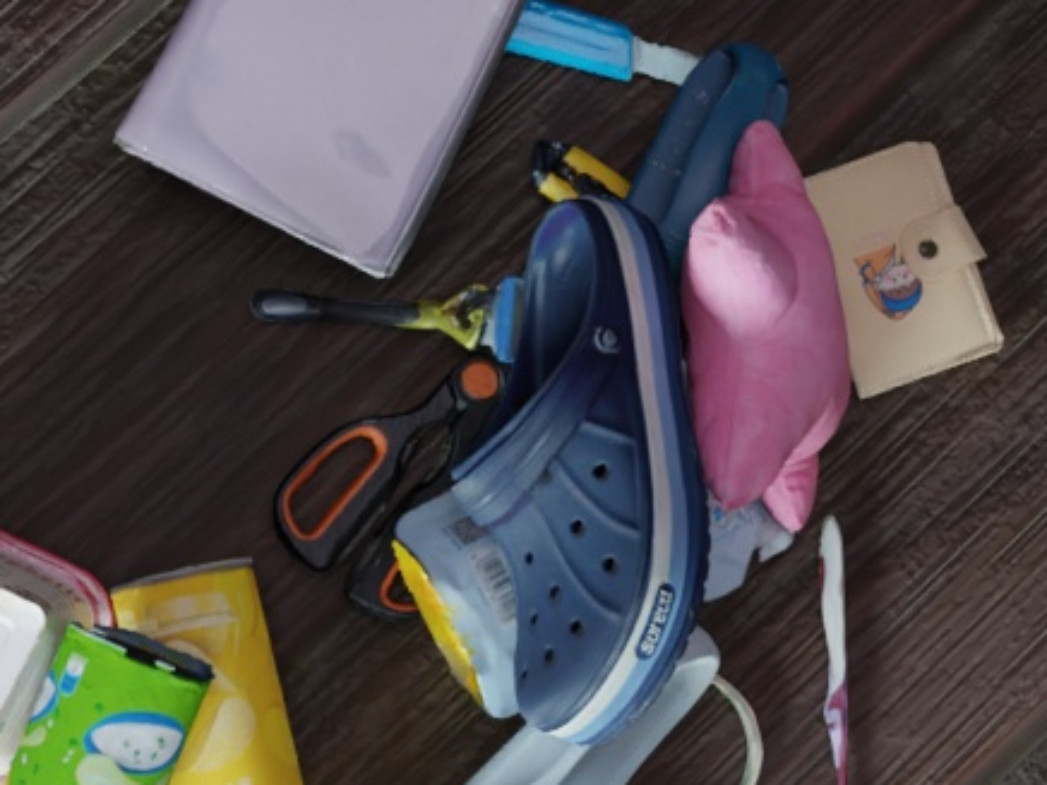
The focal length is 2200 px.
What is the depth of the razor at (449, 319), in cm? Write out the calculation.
Opposite edges: (252, 314), (519, 300)
True size across the view ≈ 13.1 cm
Size in pixels = √((519 - 252)² + (314 - 300)²) = 267 px
Distance from the camera = focal length × true size / size in pixels = 2200 × 13.1 / 267 = 107.9 cm
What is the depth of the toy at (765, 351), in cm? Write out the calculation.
Opposite edges: (754, 122), (796, 532)
True size across the view ≈ 18.8 cm
Size in pixels = √((796 - 754)² + (532 - 122)²) = 412 px
Distance from the camera = focal length × true size / size in pixels = 2200 × 18.8 / 412 = 100.4 cm
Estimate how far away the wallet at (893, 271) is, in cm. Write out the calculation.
Opposite edges: (880, 150), (934, 375)
True size across the view ≈ 11.7 cm
Size in pixels = √((934 - 880)² + (375 - 150)²) = 231 px
Distance from the camera = focal length × true size / size in pixels = 2200 × 11.7 / 231 = 111.4 cm
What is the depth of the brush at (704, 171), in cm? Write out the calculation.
Opposite edges: (768, 52), (649, 220)
True size across the view ≈ 10.0 cm
Size in pixels = √((768 - 649)² + (220 - 52)²) = 206 px
Distance from the camera = focal length × true size / size in pixels = 2200 × 10.0 / 206 = 106.8 cm
